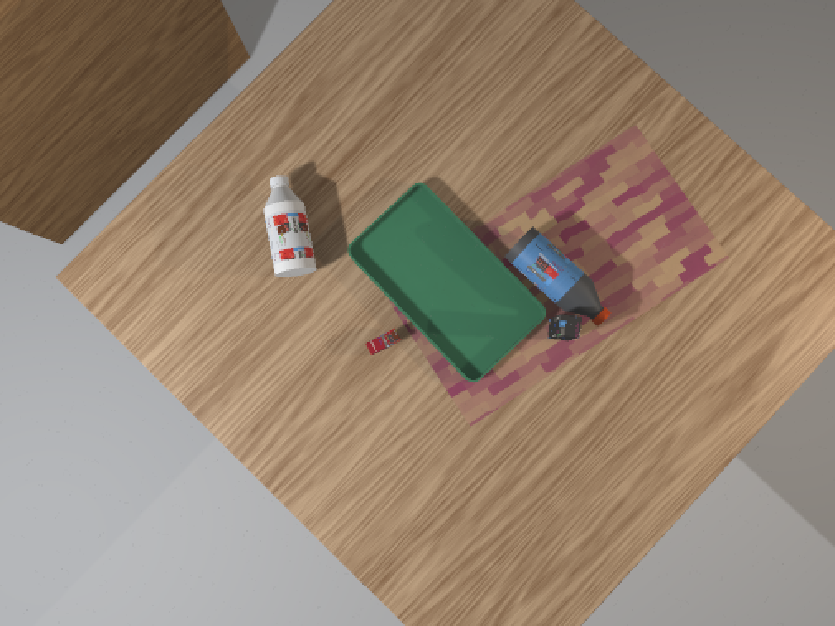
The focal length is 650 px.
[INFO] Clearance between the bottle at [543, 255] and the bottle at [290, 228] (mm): 295 millimetres
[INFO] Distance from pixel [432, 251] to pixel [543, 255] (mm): 177 millimetres
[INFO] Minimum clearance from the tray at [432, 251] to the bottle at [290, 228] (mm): 53 millimetres
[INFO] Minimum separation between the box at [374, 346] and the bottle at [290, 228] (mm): 140 millimetres
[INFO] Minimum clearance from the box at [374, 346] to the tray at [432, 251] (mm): 26 millimetres
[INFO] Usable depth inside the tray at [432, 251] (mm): 17 millimetres
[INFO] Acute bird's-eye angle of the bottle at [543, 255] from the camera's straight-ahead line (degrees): 48°
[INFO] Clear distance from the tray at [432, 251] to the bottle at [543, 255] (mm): 9 millimetres
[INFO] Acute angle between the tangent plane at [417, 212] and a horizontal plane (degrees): 0°
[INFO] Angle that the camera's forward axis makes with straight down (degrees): 6°
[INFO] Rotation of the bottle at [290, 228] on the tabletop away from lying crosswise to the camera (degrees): 79°
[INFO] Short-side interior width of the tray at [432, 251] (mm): 161 millimetres
